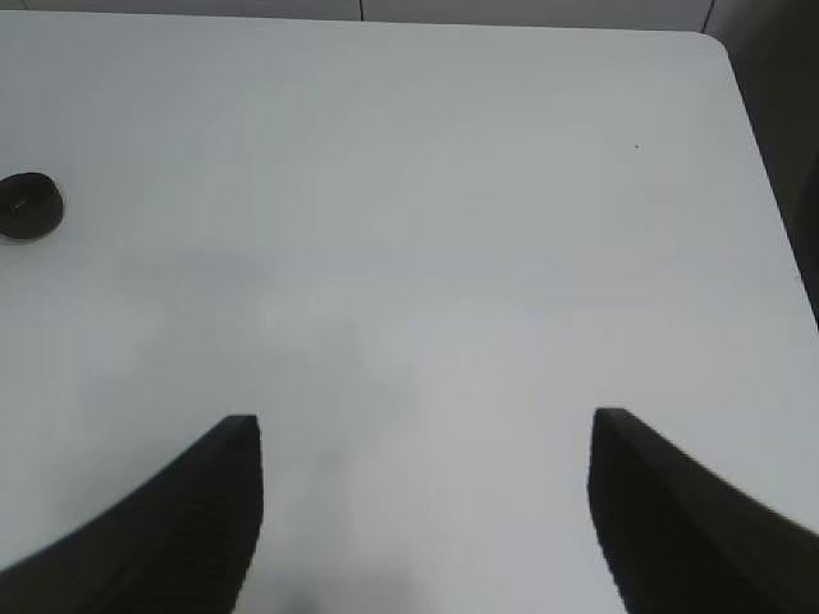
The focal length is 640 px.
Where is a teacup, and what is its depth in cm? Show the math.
Position in the image: (28, 206)
Opposite edges: (31, 173), (31, 241)
Apparent span = 241 - 173 = 68 px
Physical span ≈ 4.7 cm
Depth = focal length * physical span / apparent span = 640 * 4.7 / 68 = 44.2 cm
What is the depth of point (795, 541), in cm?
7.4
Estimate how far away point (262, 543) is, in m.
0.33
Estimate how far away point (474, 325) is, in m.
0.41
